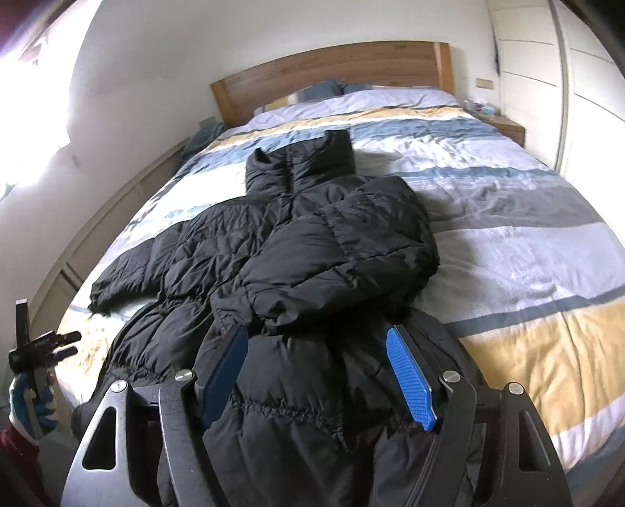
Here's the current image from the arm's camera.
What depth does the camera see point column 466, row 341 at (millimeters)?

Approximately 251 mm

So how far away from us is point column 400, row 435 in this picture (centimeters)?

Approximately 17.2 cm

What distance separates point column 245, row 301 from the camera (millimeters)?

Approximately 277 mm

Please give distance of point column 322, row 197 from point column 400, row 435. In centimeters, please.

Approximately 41.6 cm

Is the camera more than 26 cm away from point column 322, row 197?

Yes

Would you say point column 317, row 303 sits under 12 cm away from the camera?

No

